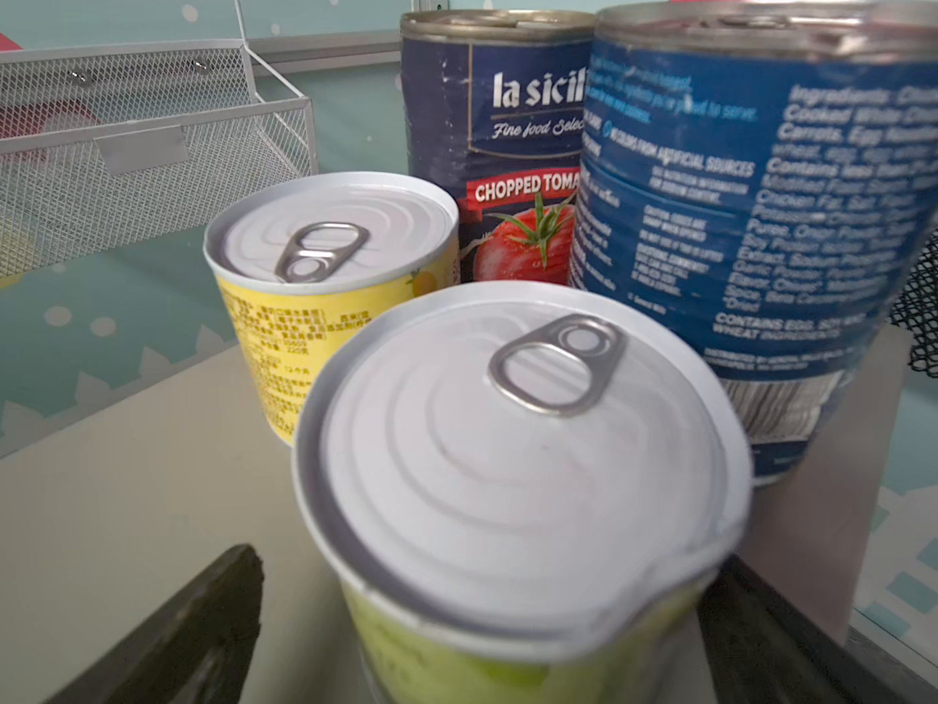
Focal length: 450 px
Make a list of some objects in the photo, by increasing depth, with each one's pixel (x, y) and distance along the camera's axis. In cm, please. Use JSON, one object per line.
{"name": "yellow tin can", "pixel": [300, 266], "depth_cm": 12.0}
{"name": "blue soup can", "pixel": [494, 100], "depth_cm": 13.6}

